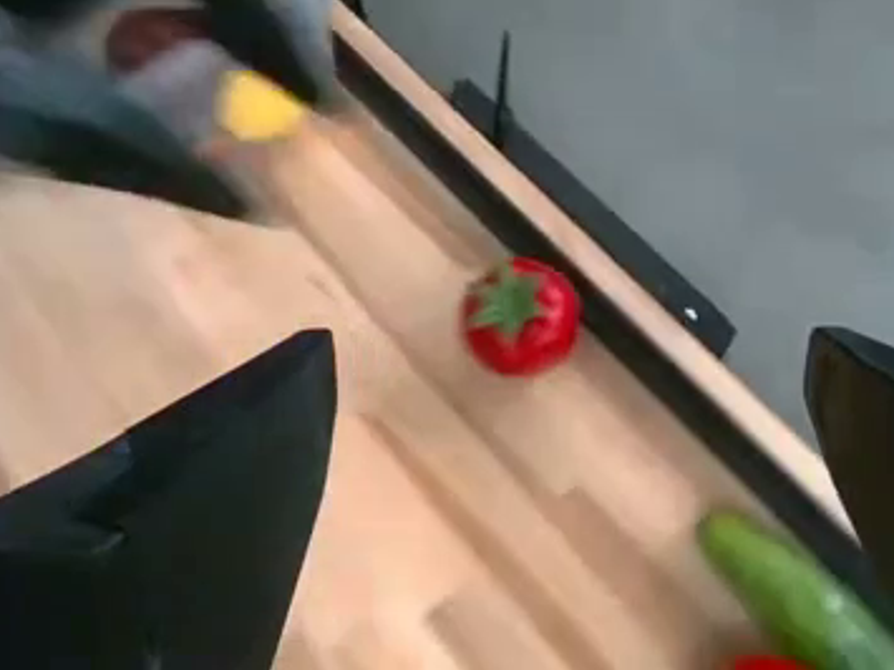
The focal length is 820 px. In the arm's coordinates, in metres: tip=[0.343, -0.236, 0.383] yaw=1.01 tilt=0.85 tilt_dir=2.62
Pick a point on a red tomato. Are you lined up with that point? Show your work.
Red tomato: at (520, 308)
Where the gripper would land if lowered vertically: (559, 588)
Offset right in the picture ~ -0.021 m
Offset up in the picture ~ 0.142 m
Picture right, in the arm's axes = (cos(yaw), sin(yaw)) = (cos(1.01), sin(1.01)) = (0.532, 0.847)
Picture up, in the arm's axes = (-sin(yaw), cos(yaw)) = (-0.847, 0.532)
Move = offset right * picture right + offset up * picture up = -0.021 * (0.532, 0.847) + 0.142 * (-0.847, 0.532) = (-0.131, 0.058) m
Target = tip + move = (0.343, -0.236) + (-0.131, 0.058) = (0.212, -0.178) m
Distance to move = sqrt((-0.131)**2 + 0.058**2) = 0.143 m
Lined up (within 0.02 m)? 0.143 >= 0.02, so no
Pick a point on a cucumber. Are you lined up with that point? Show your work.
Cucumber: at (827, 633)
Where the gripper would land if lowered vertically: (559, 588)
Offset right in the picture ~ 0.132 m
Offset up in the picture ~ -0.024 m
Picture right, in the arm's axes = (cos(yaw), sin(yaw)) = (cos(1.01), sin(1.01)) = (0.532, 0.847)
Picture up, in the arm's axes = (-sin(yaw), cos(yaw)) = (-0.847, 0.532)
Move = offset right * picture right + offset up * picture up = 0.132 * (0.532, 0.847) + (-0.024) * (-0.847, 0.532) = (0.091, 0.099) m
Target = tip + move = (0.343, -0.236) + (0.091, 0.099) = (0.434, -0.137) m
Distance to move = sqrt(0.091**2 + 0.099**2) = 0.134 m
Lined up (within 0.02 m)? 0.134 >= 0.02, so no
